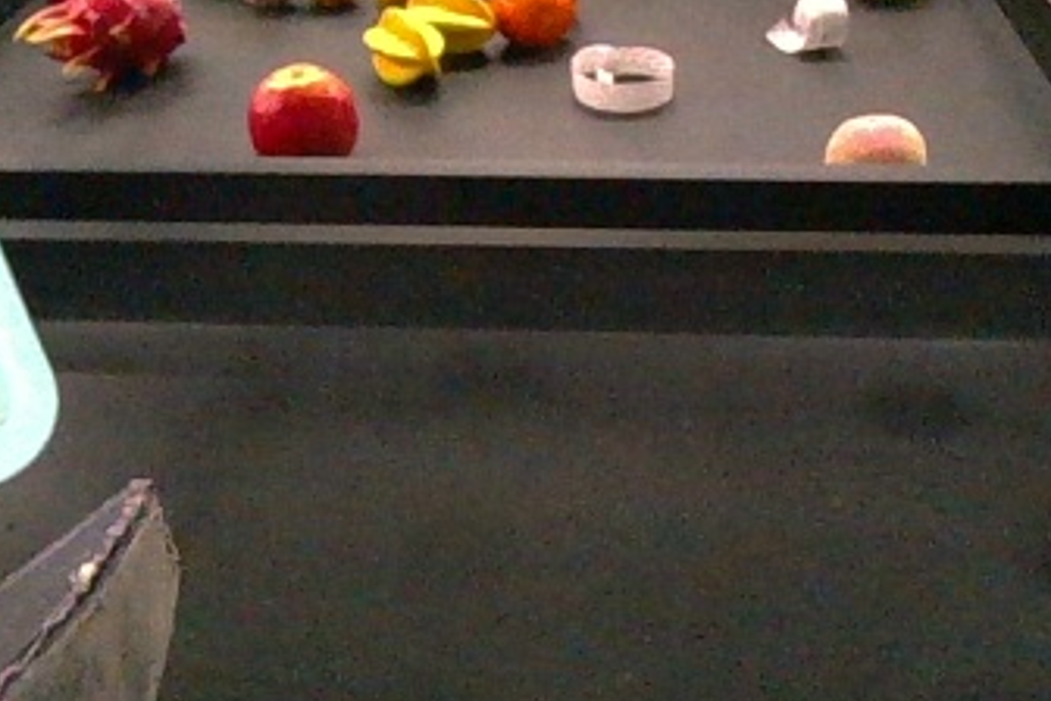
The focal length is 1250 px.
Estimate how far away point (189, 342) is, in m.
0.854
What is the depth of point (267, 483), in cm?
73.0
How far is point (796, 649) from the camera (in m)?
0.621
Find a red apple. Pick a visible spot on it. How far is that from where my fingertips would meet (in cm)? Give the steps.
Where the fingertips would meet: at (652, 513), depth ≈ 10.0 cm
Red apple: at (298, 111), depth ≈ 101.3 cm
Forward = object depth − fingertip depth = 101.3 − 10.0 = 91.3 cm
Right of the fingertips ≈ -21.6 cm
Down from the fingertips ≈ -12.2 cm
Straight-line distance = √(forward² + right² + down²) = √(91.3² + (-21.6)² + (-12.2)²) = 94.6 cm
